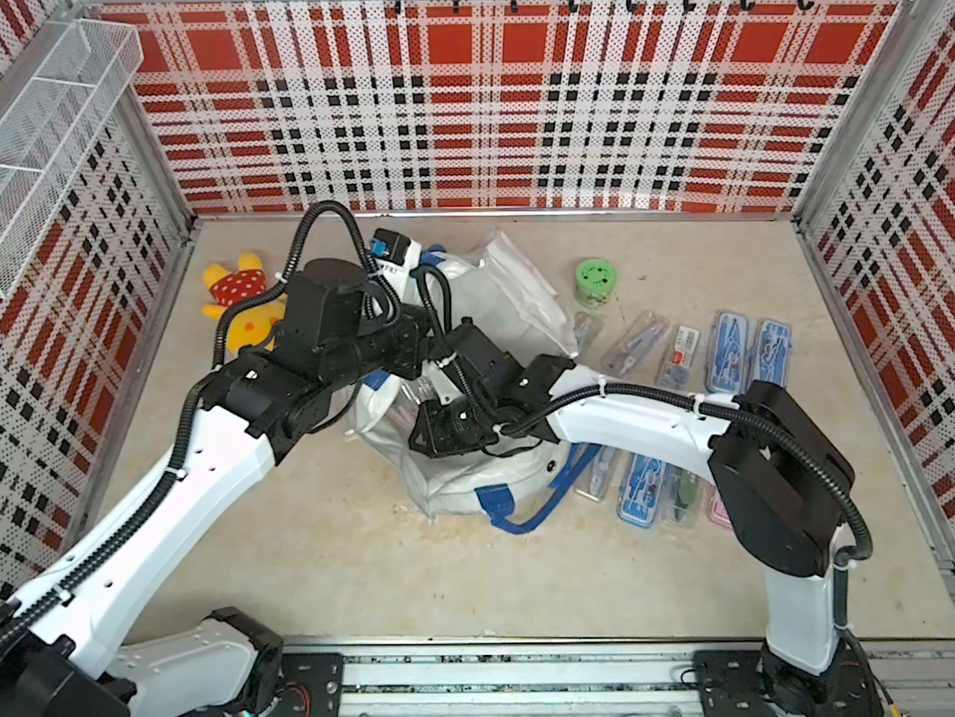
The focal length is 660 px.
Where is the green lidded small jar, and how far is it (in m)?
(595, 277), 1.083 m
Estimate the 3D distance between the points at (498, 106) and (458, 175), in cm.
17.5
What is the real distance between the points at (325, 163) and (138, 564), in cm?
87.6
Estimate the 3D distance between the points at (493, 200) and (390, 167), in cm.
21.1
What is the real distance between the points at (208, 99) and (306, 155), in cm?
18.6
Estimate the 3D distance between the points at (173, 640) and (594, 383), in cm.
44.0
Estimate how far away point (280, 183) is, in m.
1.23
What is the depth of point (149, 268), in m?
1.18
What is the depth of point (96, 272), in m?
1.00
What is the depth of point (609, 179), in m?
1.25
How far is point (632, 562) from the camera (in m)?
0.84
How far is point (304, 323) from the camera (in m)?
0.55
